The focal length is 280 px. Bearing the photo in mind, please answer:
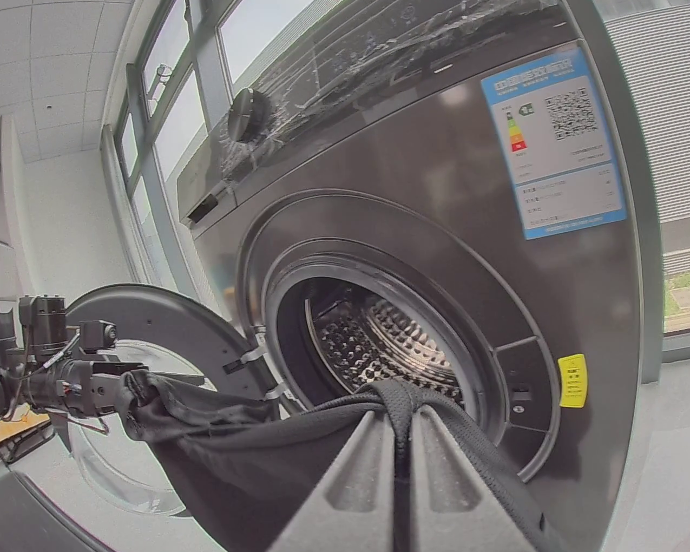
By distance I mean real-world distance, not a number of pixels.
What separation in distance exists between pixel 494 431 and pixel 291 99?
0.380 meters

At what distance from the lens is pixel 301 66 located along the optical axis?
21.9 cm

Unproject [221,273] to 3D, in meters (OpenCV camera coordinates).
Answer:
(-0.207, -0.003, 0.461)

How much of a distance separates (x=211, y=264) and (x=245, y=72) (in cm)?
131.3

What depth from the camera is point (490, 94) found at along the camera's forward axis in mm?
140

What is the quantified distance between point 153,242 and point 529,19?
12.186 ft

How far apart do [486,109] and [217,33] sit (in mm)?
1941

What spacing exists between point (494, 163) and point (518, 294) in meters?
0.095

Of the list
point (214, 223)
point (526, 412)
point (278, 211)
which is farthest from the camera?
point (214, 223)

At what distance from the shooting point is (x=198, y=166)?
40.1 centimetres

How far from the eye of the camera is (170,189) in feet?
7.364

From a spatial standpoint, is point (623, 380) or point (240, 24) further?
point (240, 24)

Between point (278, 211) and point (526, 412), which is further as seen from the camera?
point (278, 211)

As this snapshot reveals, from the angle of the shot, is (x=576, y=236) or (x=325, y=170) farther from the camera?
(x=325, y=170)

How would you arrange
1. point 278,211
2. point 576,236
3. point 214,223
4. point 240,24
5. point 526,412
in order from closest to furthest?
point 576,236 → point 526,412 → point 278,211 → point 214,223 → point 240,24

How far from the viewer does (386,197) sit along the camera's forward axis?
0.715 feet

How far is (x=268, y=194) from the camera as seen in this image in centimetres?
30.5

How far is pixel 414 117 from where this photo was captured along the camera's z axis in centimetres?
17.6

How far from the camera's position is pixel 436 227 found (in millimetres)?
201

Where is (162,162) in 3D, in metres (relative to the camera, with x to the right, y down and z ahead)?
(-1.709, -0.989, 2.275)

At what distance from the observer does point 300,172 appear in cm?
26.3

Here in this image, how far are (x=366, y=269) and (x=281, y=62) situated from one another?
0.745ft

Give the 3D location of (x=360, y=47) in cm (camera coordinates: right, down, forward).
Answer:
(0.6, -17.3, 17.5)
